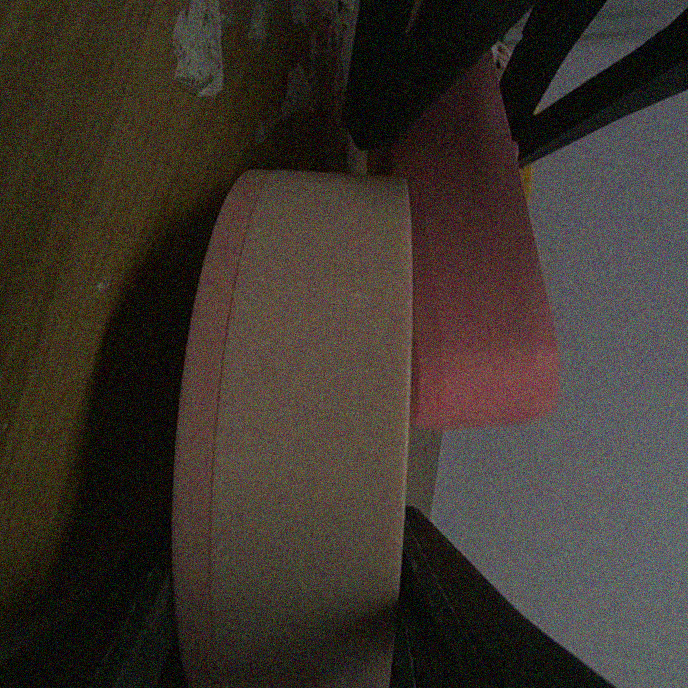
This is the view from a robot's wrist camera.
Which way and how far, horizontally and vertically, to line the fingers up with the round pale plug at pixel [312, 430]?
Shift 0.3 cm right and 2.9 cm up.
